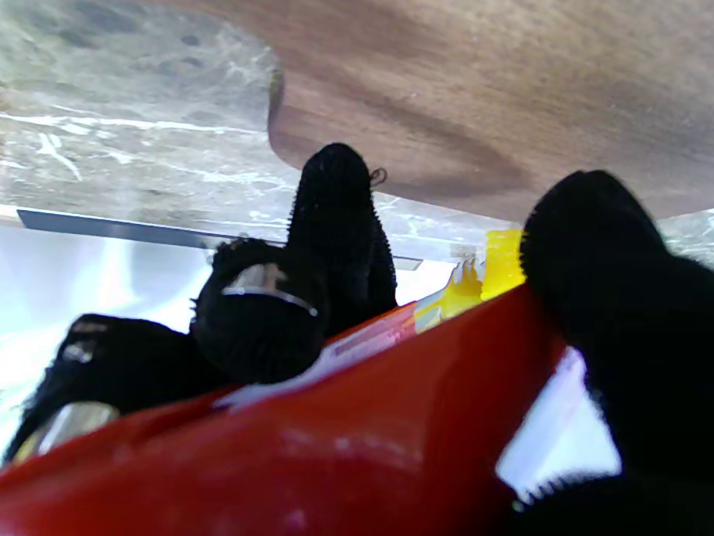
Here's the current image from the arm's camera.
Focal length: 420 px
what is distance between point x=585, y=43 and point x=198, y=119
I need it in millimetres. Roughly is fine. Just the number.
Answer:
156
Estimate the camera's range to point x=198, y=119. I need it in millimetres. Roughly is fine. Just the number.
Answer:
194
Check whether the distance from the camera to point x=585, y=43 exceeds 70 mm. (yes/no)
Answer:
yes
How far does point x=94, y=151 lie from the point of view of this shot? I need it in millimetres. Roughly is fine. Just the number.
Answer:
231
